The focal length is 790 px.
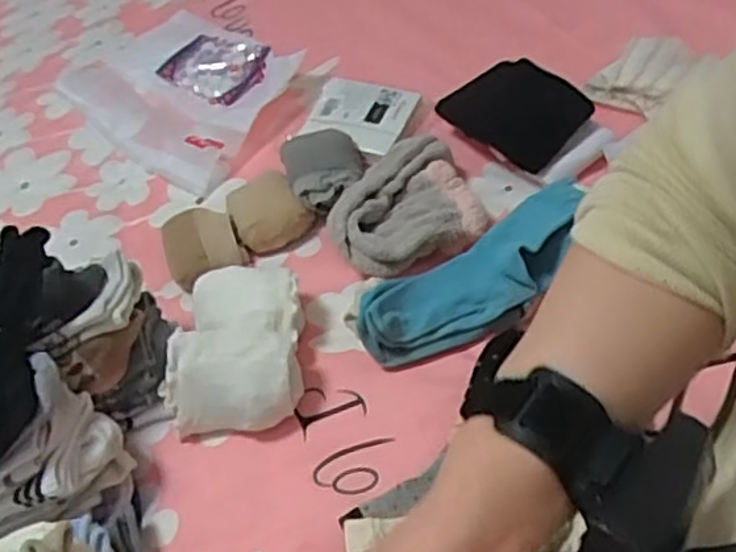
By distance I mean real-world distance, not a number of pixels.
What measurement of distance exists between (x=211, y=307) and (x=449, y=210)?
20.6cm

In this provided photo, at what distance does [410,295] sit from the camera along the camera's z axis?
0.58 m

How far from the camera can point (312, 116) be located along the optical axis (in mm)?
773

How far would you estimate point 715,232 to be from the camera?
33.8 cm

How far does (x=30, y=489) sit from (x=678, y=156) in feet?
1.39

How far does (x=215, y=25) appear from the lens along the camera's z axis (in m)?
0.89

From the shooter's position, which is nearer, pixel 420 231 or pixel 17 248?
pixel 17 248

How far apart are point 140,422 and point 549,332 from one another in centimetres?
36.7

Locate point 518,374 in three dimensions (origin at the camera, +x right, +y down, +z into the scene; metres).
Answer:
(0.066, 0.043, 0.342)

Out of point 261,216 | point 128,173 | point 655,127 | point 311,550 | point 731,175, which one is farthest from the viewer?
point 128,173

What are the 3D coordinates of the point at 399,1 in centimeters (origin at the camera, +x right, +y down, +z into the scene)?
(3.5, -30.5, 86.5)

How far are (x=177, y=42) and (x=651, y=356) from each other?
2.303 ft

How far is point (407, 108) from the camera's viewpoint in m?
0.76

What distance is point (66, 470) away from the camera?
20.02 inches

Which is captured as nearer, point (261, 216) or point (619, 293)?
point (619, 293)

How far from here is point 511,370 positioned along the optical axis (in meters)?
0.34

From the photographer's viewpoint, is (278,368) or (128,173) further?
(128,173)

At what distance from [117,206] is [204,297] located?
0.569 feet

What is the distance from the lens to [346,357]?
0.61 metres

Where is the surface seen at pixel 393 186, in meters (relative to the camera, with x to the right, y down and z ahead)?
(0.021, -0.075, 0.653)

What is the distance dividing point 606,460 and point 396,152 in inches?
15.35

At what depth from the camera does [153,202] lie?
2.466 ft

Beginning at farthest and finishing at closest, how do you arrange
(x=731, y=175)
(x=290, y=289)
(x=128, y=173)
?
(x=128, y=173) → (x=290, y=289) → (x=731, y=175)
